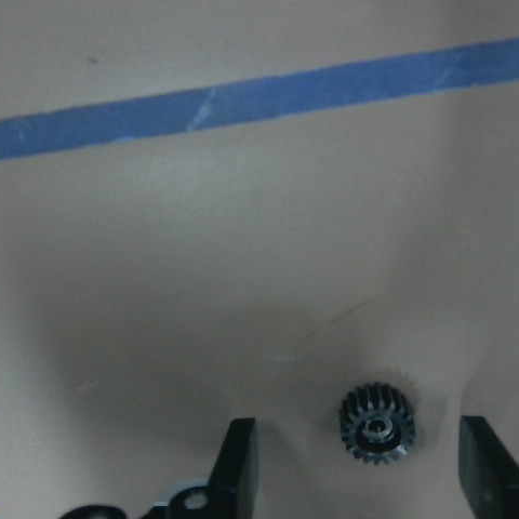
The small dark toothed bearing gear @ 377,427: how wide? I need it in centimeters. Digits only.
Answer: 2.2
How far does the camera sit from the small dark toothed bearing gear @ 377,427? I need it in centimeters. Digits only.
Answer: 15.2
